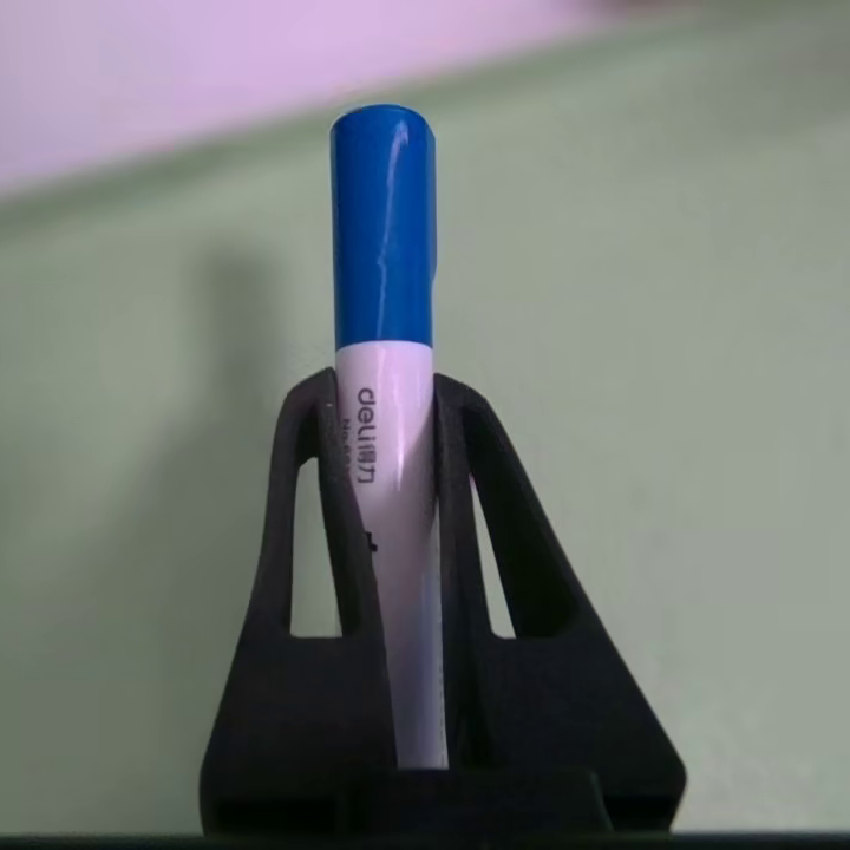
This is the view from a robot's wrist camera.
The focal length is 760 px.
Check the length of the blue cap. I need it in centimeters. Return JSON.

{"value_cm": 3.7}

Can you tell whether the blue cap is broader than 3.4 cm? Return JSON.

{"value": false}

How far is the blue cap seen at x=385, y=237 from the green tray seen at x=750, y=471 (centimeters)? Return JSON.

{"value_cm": 11.0}

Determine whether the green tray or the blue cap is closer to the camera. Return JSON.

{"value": "blue cap"}

